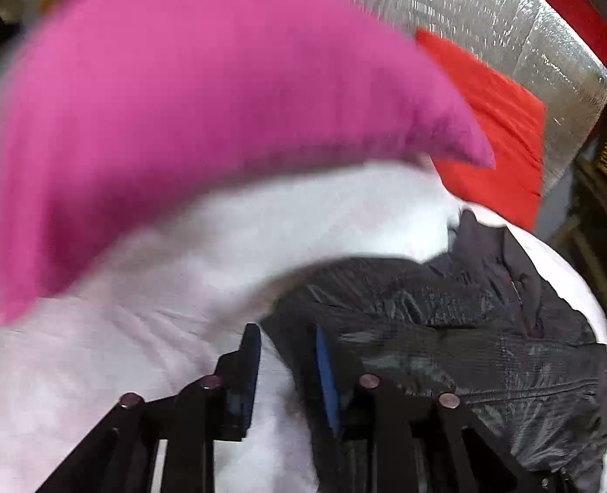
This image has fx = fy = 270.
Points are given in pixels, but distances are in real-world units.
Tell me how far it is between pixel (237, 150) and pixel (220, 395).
The distance is about 9 cm.
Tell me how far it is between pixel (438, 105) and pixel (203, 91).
The distance is about 14 cm.
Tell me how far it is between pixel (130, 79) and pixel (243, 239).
The distance is about 15 cm.
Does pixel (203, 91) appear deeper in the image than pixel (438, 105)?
no
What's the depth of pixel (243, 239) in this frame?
About 20 cm from the camera.
